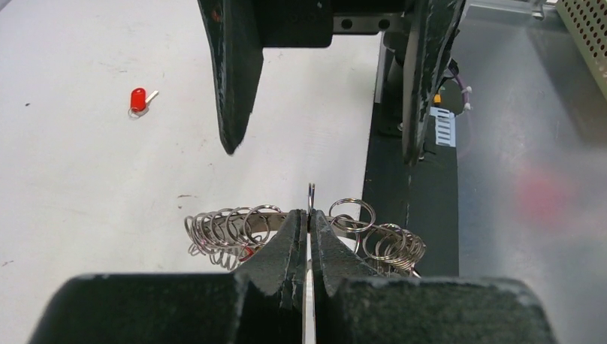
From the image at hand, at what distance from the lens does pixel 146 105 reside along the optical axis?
0.51m

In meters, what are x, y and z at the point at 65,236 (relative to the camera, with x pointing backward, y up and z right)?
(-0.403, -0.080, -0.292)

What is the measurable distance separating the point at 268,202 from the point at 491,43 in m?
0.50

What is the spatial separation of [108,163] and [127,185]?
48 millimetres

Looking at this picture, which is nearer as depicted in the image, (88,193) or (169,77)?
(88,193)

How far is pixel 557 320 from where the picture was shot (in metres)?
0.36

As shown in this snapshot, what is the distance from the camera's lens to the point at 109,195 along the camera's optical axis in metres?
0.43

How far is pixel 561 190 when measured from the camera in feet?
1.46

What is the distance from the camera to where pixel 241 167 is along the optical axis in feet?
1.49

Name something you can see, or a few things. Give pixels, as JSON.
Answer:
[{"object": "keyring", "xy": [235, 227]}]

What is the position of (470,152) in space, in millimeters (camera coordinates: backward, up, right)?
(-473, 29, 247)

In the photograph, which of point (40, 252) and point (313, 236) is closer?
point (313, 236)

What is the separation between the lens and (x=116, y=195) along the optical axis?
432 mm

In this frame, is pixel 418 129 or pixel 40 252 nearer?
pixel 418 129

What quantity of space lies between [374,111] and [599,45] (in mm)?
404

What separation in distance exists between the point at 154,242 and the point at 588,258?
0.55 metres

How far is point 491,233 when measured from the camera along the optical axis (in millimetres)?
411

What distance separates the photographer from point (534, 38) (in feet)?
1.94
